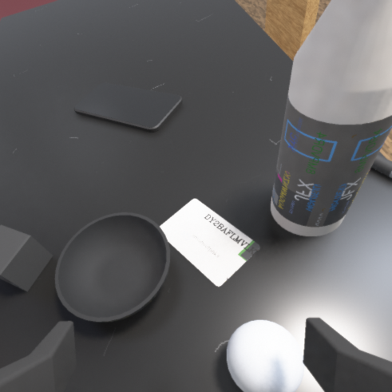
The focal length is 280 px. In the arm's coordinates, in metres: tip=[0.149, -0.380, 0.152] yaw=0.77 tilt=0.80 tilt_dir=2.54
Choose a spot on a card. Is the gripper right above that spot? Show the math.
Card: at (208, 241)
Spot straight below the gripper: (206, 370)
Gap right in the image ≈ 0.012 m
Gap up in the image ≈ 0.108 m
Image right, in the arm's axes = (cos(yaw), sin(yaw)) = (cos(0.77), sin(0.77)) = (0.718, 0.696)
Image up, in the arm's axes = (-sin(yaw), cos(yaw)) = (-0.696, 0.718)
Move = gap right · image right + gap up · image up = 0.012 · (0.718, 0.696) + 0.108 · (-0.696, 0.718) = (-0.067, 0.086) m
New position = tip + move = (0.149, -0.380) + (-0.067, 0.086) = (0.082, -0.294) m
Length of the move = √((-0.067)² + 0.086²) = 0.109 m
Lined up (within 0.02 m)? 0.109 ≥ 0.02, so no
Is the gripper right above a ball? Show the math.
Ball: at (265, 361)
Spot straight below the gripper: (206, 370)
Gap right in the image ≈ 0.037 m
Gap up in the image ≈ -0.002 m
Image right, in the arm's axes = (cos(yaw), sin(yaw)) = (cos(0.77), sin(0.77)) = (0.718, 0.696)
Image up, in the arm's axes = (-sin(yaw), cos(yaw)) = (-0.696, 0.718)
Move = gap right · image right + gap up · image up = 0.037 · (0.718, 0.696) + (-0.002) · (-0.696, 0.718) = (0.028, 0.024) m
New position = tip + move = (0.149, -0.380) + (0.028, 0.024) = (0.177, -0.356) m
Length of the move = √(0.028² + 0.024²) = 0.037 m
Lined up (within 0.02 m)? 0.037 ≥ 0.02, so no
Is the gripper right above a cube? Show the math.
Cube: at (13, 257)
Spot straight below the gripper: (206, 370)
Gap right in the image ≈ -0.158 m
Gap up in the image ≈ 0.090 m
Image right, in the arm's axes = (cos(yaw), sin(yaw)) = (cos(0.77), sin(0.77)) = (0.718, 0.696)
Image up, in the arm's axes = (-sin(yaw), cos(yaw)) = (-0.696, 0.718)
Move = gap right · image right + gap up · image up = -0.158 · (0.718, 0.696) + 0.090 · (-0.696, 0.718) = (-0.176, -0.045) m
New position = tip + move = (0.149, -0.380) + (-0.176, -0.045) = (-0.027, -0.425) m
Length of the move = √((-0.176)² + (-0.045)²) = 0.182 m
Lined up (within 0.02 m)? 0.182 ≥ 0.02, so no
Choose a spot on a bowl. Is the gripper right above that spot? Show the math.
Bowl: at (112, 267)
Spot straight below the gripper: (206, 370)
Gap right in the image ≈ -0.078 m
Gap up in the image ≈ 0.089 m
Image right, in the arm's axes = (cos(yaw), sin(yaw)) = (cos(0.77), sin(0.77)) = (0.718, 0.696)
Image up, in the arm's axes = (-sin(yaw), cos(yaw)) = (-0.696, 0.718)
Move = gap right · image right + gap up · image up = -0.078 · (0.718, 0.696) + 0.089 · (-0.696, 0.718) = (-0.118, 0.010) m
New position = tip + move = (0.149, -0.380) + (-0.118, 0.010) = (0.031, -0.370) m
Length of the move = √((-0.118)² + 0.010²) = 0.118 m
Lined up (within 0.02 m)? 0.118 ≥ 0.02, so no
